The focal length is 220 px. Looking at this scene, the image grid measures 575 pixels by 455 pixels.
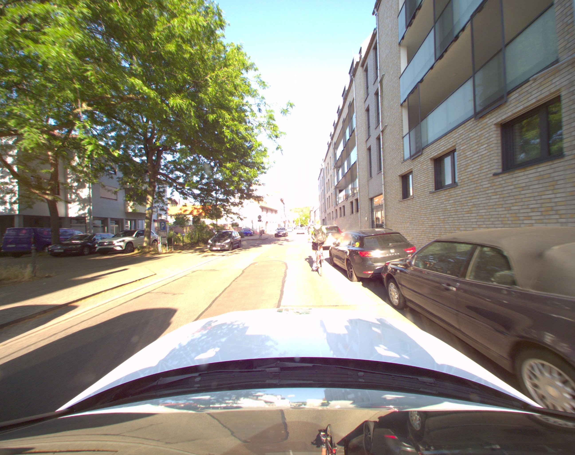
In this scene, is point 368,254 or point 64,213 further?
point 64,213

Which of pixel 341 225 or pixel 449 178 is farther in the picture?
pixel 341 225

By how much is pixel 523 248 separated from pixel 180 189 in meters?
20.5

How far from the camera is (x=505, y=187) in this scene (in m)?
5.14

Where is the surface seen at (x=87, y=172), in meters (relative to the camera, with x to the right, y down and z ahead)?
(-15.42, -3.98, 16.22)

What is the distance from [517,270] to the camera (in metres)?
1.93

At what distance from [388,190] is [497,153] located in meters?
6.58

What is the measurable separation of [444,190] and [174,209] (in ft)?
191

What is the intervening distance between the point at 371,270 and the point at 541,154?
4262mm

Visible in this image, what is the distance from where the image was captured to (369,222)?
15841mm

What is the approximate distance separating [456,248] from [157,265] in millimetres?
10713

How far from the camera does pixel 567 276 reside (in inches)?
64.3

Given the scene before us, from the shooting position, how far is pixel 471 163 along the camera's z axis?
241 inches

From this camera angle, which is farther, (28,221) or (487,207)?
(28,221)

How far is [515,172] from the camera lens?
489cm

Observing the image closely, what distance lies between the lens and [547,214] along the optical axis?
167 inches

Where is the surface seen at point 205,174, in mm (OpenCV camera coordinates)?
(-4072, -2409, 10193)

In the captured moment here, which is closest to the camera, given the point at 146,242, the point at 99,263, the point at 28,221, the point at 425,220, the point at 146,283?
the point at 146,283

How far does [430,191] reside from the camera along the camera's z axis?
802 cm

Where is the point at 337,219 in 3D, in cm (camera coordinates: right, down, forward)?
(632, -94, 2984)

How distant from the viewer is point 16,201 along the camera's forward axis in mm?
14881

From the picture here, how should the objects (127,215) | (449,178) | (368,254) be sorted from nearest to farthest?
1. (368,254)
2. (449,178)
3. (127,215)

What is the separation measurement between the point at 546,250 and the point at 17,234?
23.5 meters
